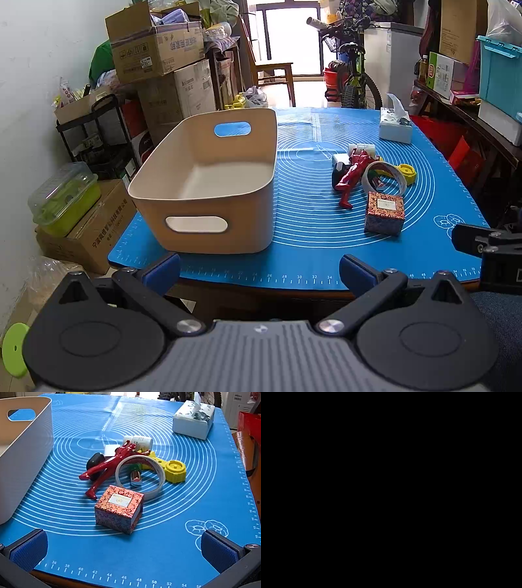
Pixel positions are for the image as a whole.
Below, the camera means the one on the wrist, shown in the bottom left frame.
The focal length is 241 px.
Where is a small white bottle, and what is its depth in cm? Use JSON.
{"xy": [140, 441], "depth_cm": 49.1}
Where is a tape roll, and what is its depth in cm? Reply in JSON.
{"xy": [140, 475], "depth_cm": 42.7}
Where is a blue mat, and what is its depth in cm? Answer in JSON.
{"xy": [78, 508], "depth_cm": 38.4}
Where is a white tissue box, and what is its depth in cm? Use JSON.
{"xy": [193, 419], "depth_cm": 55.1}
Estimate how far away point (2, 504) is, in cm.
32.5
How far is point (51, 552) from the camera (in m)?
0.312
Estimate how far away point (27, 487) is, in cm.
40.3
